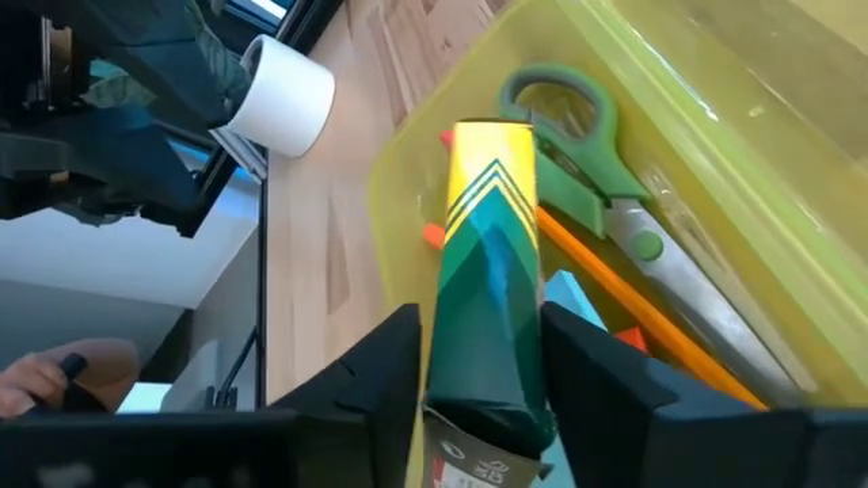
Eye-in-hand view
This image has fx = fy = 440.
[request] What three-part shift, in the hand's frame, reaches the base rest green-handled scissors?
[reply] 5.5cm right, 0.8cm up and 7.0cm forward
